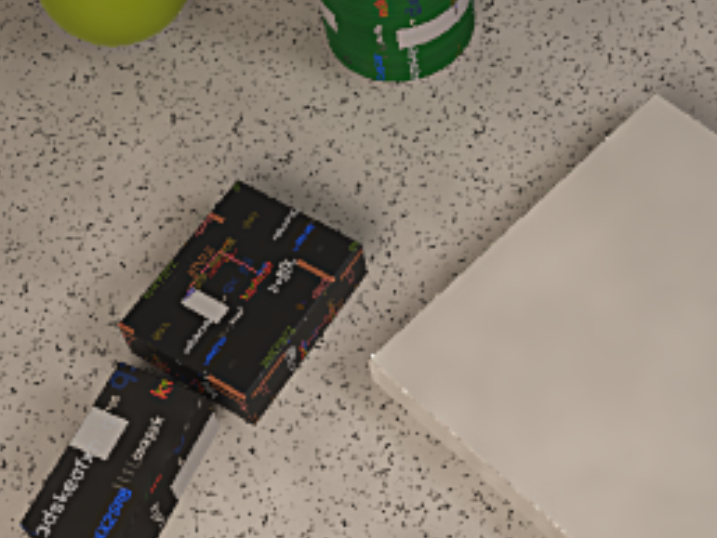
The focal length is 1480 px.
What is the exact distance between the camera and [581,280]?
62.2 centimetres

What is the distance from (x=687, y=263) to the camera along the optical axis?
24.40 inches

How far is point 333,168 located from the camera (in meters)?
0.69

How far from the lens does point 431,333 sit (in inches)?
24.34

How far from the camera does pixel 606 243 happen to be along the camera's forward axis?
629 millimetres

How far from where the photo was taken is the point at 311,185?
0.69 meters

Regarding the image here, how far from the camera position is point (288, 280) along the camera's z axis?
633 mm

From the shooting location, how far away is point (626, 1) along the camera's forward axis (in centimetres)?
72.2
